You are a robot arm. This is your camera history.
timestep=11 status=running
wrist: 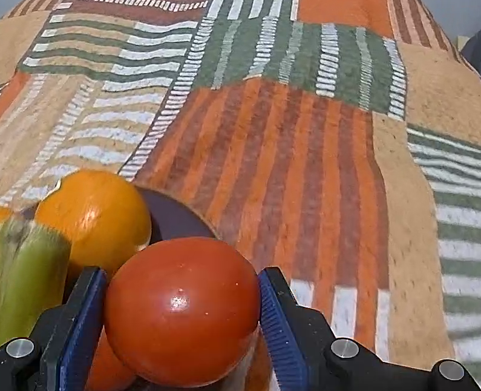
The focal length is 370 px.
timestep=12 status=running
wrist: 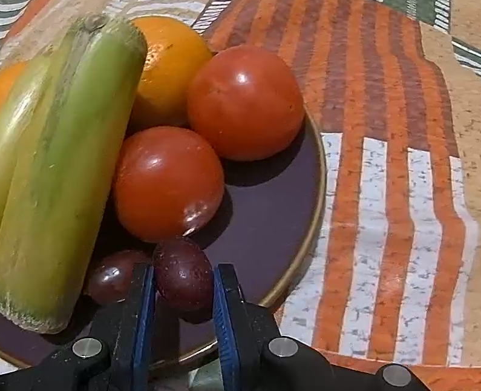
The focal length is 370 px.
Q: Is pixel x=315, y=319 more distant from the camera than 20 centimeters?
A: Nope
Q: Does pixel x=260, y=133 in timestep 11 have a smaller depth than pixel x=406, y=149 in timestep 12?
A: Nope
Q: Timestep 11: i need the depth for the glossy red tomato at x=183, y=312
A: 9.6 centimeters
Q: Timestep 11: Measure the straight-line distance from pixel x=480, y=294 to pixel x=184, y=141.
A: 22.5 centimeters
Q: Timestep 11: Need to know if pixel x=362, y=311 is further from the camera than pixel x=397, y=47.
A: Nope
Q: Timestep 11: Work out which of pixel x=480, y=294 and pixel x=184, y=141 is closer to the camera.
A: Pixel x=480, y=294
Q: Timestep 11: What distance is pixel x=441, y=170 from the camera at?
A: 25.8 centimeters
